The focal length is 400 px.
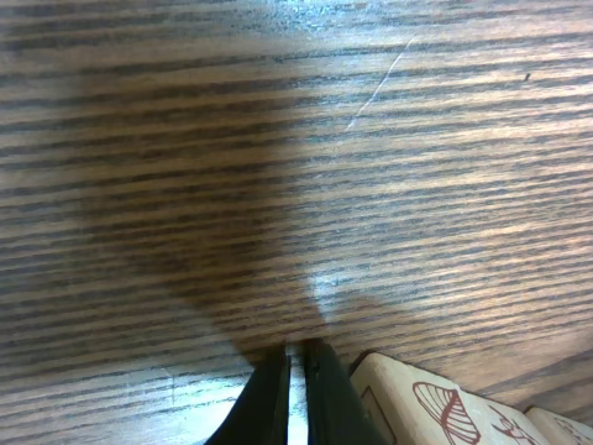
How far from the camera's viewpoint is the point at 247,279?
8.7 cm

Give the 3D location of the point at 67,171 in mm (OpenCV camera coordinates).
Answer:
(-42, -9, 72)

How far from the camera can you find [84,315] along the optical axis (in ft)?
0.271

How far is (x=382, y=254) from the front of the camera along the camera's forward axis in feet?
0.298

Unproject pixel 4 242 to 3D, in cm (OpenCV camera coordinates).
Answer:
(-5.5, 0.4, 7.5)

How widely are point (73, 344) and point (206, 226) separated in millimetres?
39

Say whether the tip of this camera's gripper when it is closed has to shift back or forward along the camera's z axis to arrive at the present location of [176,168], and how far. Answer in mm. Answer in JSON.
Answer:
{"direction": "back", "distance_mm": 19}

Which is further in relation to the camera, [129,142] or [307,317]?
[307,317]

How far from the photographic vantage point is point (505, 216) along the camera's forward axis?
3.67 inches

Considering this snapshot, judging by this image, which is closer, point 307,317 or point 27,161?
point 27,161

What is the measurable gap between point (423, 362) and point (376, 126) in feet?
0.208

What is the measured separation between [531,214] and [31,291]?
110 millimetres

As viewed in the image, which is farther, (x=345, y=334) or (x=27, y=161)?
(x=345, y=334)

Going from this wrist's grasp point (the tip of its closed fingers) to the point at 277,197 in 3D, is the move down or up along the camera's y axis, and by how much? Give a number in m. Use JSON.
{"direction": "up", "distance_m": 0.039}

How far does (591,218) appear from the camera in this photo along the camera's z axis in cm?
9.8

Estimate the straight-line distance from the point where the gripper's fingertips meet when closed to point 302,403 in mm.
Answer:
14

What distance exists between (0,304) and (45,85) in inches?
1.75

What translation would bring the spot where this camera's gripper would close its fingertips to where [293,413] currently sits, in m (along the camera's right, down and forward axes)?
(0.001, 0.014, 0.006)

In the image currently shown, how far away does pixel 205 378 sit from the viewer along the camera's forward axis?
0.308 feet

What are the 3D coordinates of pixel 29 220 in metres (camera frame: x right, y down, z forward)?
(-0.050, 0.000, 0.074)

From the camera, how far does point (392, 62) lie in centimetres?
7.6

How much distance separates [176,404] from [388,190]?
0.231 ft

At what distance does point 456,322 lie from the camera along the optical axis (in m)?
0.102

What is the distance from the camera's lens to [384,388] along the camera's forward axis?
0.293 ft
